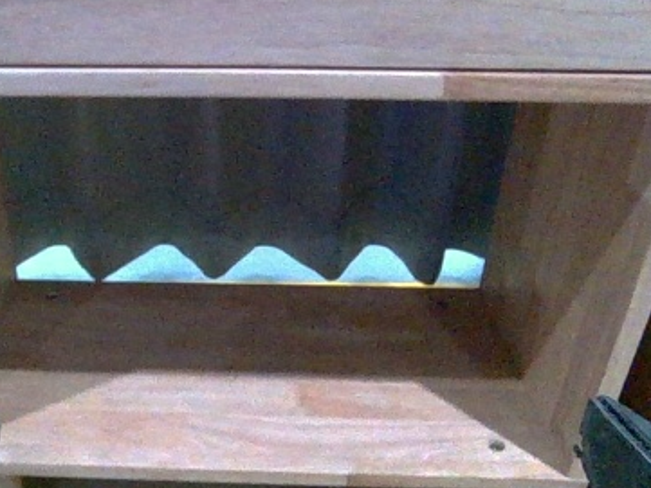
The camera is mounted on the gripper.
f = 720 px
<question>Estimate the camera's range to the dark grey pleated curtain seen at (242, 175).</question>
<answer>81.4 centimeters</answer>
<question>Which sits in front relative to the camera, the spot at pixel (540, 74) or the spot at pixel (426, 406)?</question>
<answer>The spot at pixel (540, 74)</answer>
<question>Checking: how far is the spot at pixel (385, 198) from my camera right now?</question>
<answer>84.5 centimeters</answer>
